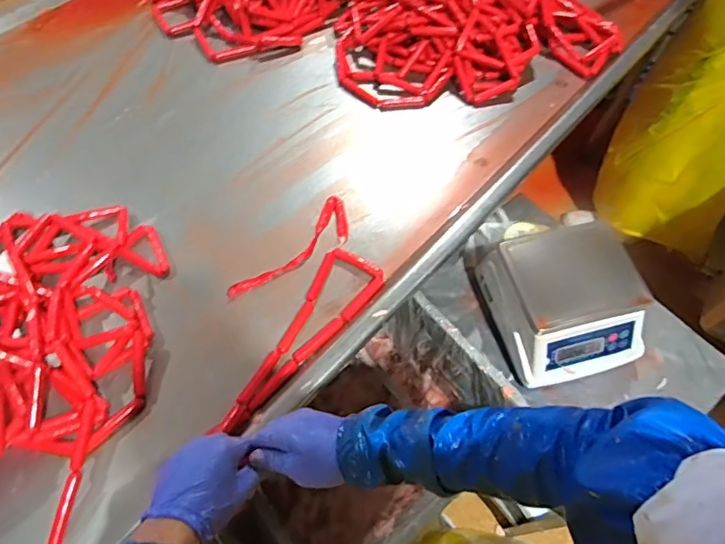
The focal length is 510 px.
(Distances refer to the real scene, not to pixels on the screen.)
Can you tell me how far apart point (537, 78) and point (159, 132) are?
2.605 ft

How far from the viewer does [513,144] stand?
3.353ft

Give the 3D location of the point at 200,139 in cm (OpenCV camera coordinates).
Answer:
(-31.9, -26.1, 100.8)

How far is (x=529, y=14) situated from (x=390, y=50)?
0.327 m

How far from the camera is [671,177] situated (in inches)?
61.90

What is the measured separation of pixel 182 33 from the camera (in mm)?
1177

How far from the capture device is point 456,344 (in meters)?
0.889

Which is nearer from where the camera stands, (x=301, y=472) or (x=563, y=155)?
(x=301, y=472)

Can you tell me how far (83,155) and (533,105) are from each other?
91.4 cm

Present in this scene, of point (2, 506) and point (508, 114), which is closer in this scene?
point (2, 506)

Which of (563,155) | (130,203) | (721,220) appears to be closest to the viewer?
(130,203)

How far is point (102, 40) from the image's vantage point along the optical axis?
120.1cm

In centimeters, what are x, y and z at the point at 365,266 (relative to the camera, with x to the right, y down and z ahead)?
(0.5, -0.9, 85.4)

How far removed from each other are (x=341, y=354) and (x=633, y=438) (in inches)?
17.83

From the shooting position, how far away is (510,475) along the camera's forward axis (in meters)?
0.470

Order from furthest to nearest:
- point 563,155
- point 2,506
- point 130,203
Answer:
point 563,155 > point 130,203 > point 2,506

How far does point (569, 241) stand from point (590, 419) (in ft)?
1.569

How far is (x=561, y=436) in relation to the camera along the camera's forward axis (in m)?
0.454

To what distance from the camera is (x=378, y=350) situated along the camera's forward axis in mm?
1123

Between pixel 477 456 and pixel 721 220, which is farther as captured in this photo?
pixel 721 220

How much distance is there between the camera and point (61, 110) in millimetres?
1100

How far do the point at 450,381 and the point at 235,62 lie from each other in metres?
0.814

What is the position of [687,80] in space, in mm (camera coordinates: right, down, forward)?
(858, -504, 1365)
